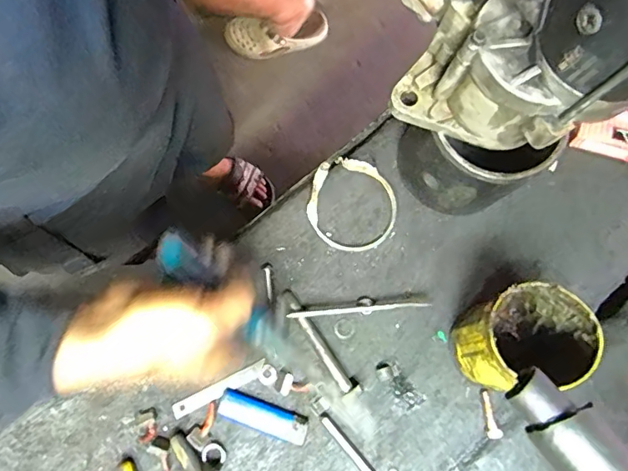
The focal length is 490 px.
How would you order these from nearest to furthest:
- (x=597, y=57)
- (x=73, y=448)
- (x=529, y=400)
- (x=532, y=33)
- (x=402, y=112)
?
(x=529, y=400) < (x=597, y=57) < (x=532, y=33) < (x=402, y=112) < (x=73, y=448)

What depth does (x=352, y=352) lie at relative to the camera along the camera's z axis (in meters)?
0.456

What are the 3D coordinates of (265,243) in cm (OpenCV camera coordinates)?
(-4.8, 0.7, 47.1)

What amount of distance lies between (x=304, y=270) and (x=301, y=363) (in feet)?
0.284

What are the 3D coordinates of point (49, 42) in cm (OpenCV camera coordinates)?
(-14.5, -10.6, 25.4)

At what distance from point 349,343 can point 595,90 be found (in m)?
0.281

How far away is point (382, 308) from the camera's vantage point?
0.456m

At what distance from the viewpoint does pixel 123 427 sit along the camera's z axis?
43.3cm

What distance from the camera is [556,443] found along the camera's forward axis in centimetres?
21.7

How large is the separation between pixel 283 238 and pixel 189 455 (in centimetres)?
20.8

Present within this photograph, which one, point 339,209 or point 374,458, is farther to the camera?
point 339,209

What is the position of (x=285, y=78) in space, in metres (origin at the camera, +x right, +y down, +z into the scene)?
(-0.081, -0.429, 1.309)

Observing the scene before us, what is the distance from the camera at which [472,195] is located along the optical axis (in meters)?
0.418

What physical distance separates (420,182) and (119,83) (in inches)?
10.63

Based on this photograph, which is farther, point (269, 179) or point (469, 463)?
point (269, 179)

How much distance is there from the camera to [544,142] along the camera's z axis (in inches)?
12.91

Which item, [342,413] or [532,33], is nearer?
[532,33]

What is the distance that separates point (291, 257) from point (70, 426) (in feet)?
0.818

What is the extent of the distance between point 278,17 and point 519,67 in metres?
0.933

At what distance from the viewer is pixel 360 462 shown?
424mm

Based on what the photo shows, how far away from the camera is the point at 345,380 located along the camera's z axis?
0.445m

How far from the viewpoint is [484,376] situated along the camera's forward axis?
40.9 cm

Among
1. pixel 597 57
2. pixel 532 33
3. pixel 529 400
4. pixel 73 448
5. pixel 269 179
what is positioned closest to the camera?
pixel 529 400
